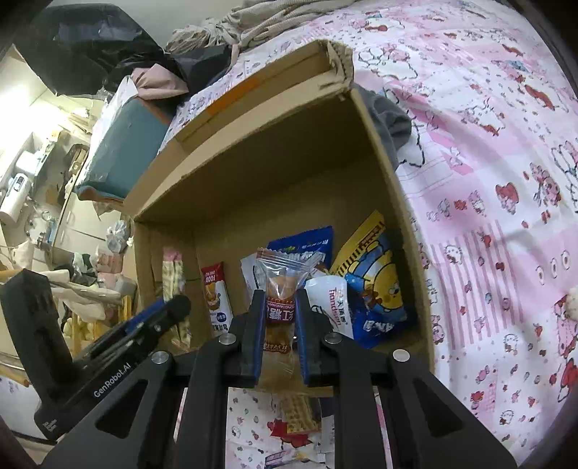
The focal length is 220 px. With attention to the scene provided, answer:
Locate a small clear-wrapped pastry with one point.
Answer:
[279, 307]

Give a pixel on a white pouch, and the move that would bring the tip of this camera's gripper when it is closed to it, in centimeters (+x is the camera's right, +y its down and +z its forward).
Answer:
(331,303), offset (3.6, 0.9, 2.4)

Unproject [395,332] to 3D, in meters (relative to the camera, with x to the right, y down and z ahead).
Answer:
(0.095, 0.075, 0.154)

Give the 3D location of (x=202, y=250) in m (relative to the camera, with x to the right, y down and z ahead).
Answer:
(-0.116, 0.016, 0.316)

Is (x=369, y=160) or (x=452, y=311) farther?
(x=369, y=160)

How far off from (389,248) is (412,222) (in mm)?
61

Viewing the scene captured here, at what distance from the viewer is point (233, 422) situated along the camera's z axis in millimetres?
230

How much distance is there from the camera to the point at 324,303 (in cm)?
15.8

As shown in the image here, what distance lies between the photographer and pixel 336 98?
119 mm

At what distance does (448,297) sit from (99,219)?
290.3 centimetres

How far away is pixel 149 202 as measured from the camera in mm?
225

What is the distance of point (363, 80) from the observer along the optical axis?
0.249 m

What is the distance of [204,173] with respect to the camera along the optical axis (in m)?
0.185

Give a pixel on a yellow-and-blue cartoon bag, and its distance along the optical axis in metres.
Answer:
(376,274), 0.154 metres

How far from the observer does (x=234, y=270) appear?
0.915ft

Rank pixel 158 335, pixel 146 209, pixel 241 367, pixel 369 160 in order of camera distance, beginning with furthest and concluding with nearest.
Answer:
pixel 146 209, pixel 369 160, pixel 158 335, pixel 241 367

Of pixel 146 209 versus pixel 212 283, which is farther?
pixel 212 283

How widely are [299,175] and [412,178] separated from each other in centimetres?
12.3

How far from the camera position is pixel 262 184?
0.760 feet

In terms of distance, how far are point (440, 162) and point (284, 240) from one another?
0.192 metres
